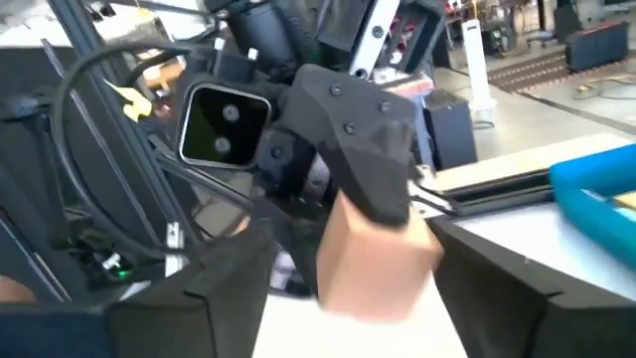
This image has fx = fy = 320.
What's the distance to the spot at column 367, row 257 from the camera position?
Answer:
About 0.09m.
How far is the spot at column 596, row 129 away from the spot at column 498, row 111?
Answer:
About 1.07m.
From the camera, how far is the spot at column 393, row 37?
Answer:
About 0.16m.
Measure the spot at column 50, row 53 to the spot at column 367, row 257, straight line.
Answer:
About 2.87m.
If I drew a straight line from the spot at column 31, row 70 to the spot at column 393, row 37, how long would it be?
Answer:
About 2.77m.
